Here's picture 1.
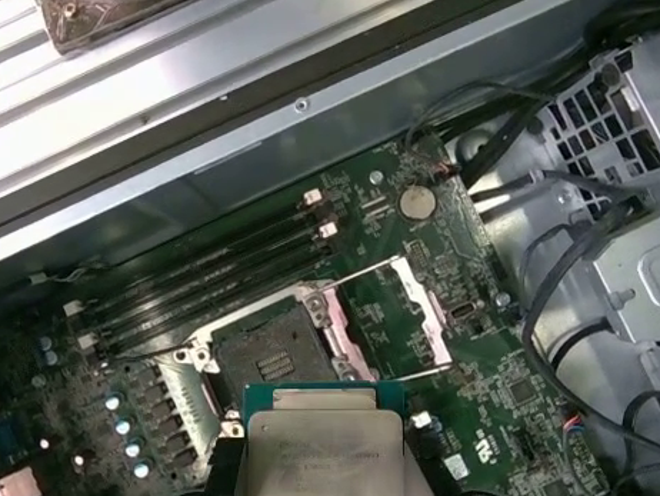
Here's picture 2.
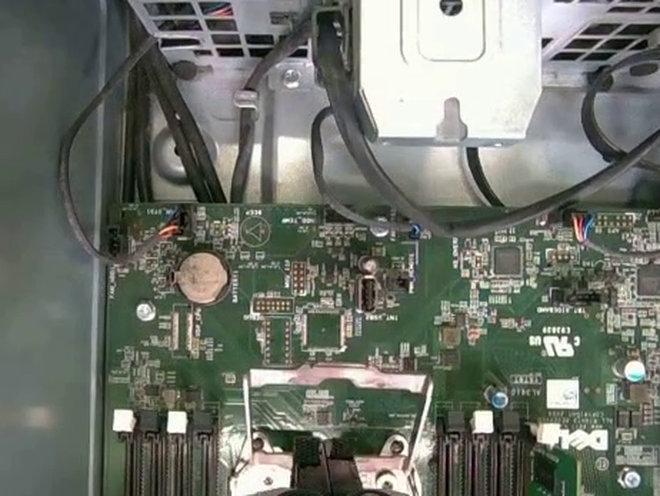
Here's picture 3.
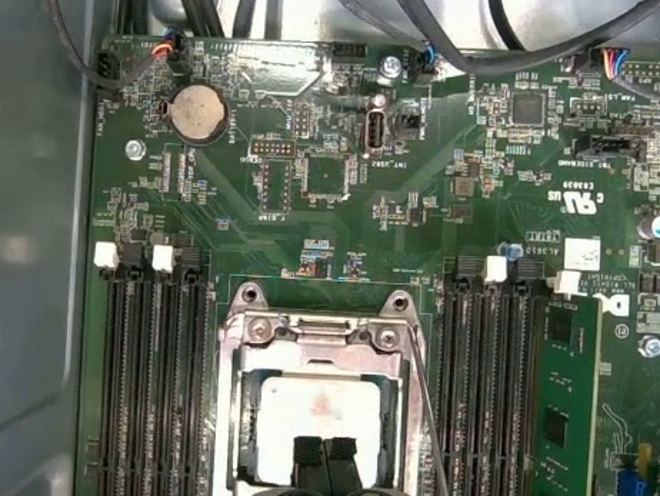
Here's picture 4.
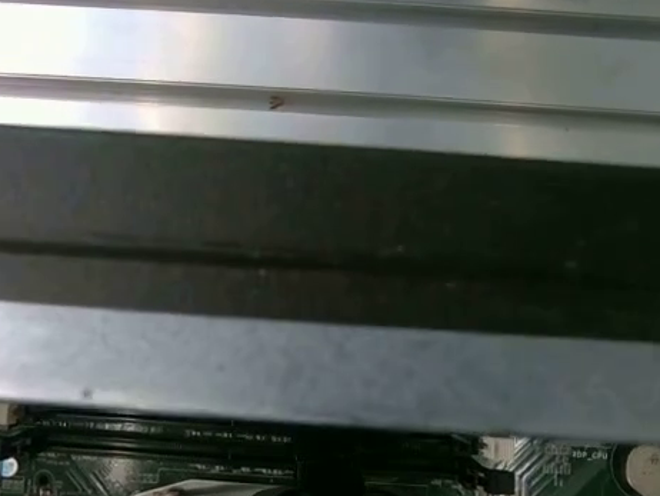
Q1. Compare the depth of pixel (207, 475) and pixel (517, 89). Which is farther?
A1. pixel (517, 89)

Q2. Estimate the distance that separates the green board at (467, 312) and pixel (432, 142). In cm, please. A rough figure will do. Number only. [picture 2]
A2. 10

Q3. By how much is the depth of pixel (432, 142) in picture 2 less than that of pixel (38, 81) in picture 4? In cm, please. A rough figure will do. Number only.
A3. 6

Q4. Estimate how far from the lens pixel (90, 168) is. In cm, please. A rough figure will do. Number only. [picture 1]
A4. 18

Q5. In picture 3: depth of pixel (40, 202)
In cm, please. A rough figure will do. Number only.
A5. 18

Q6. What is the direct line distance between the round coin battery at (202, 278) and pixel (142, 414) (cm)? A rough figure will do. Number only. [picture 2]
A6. 6

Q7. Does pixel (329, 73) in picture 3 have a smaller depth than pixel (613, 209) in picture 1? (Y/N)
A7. Y.

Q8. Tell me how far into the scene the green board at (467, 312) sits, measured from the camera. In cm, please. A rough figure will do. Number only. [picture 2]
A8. 23

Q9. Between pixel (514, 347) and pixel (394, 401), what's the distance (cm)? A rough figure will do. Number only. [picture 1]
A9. 19

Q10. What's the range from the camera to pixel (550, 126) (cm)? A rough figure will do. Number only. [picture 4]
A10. 23

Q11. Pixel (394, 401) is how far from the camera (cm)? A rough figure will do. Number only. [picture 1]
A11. 17

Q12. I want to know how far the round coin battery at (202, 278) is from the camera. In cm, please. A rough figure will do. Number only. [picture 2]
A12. 22

